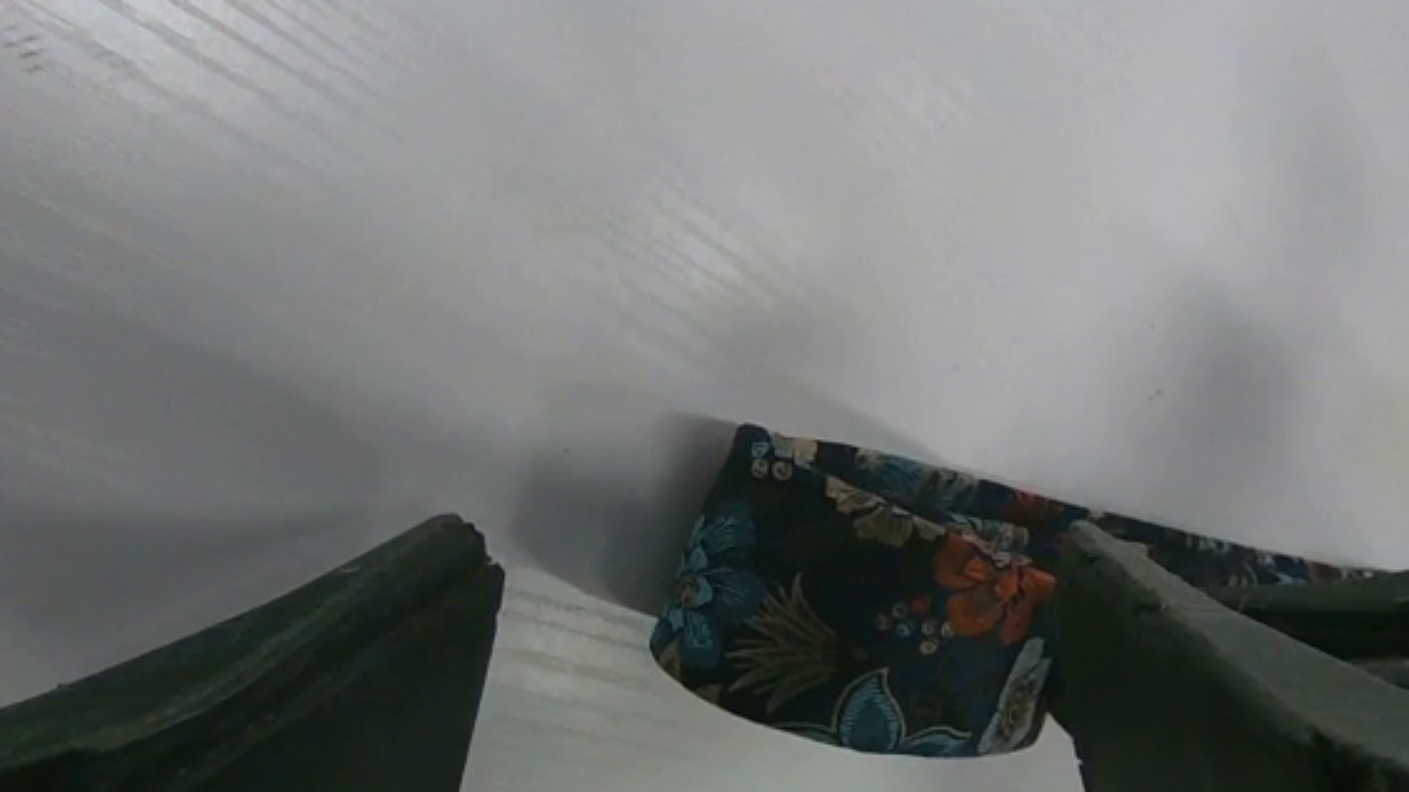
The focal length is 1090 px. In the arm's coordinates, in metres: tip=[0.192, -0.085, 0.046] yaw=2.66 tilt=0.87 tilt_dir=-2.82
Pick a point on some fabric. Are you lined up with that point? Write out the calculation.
Fabric: pixel (858, 618)
Going straight down, the gripper lands at: (619, 458)
Gap right in the picture ~ 0.016 m
Gap up in the picture ~ -0.018 m
Picture right, in the arm's axes = (cos(yaw), sin(yaw)) = (cos(2.66), sin(2.66)) = (-0.886, 0.463)
Picture up, in the arm's axes = (-sin(yaw), cos(yaw)) = (-0.463, -0.886)
Move = gap right * picture right + gap up * picture up = 0.016 * (-0.886, 0.463) + (-0.018) * (-0.463, -0.886) = (-0.006, 0.023) m
Target = tip + move = (0.192, -0.085) + (-0.006, 0.023) = (0.186, -0.062) m
Length of the move = sqrt((-0.006)**2 + 0.023**2) = 0.024 m
Lined up (within 0.02 m)? 0.024 >= 0.02, so no
